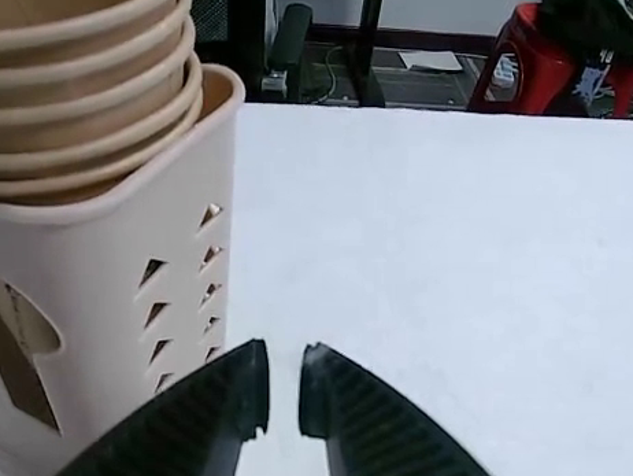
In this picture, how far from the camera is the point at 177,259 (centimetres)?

about 16.8 cm

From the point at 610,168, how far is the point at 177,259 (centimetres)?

about 35.4 cm

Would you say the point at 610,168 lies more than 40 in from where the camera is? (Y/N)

N

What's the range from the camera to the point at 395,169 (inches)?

about 16.0 in

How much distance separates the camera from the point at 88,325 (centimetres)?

about 15.2 cm

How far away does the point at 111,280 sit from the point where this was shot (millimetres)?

about 145 mm

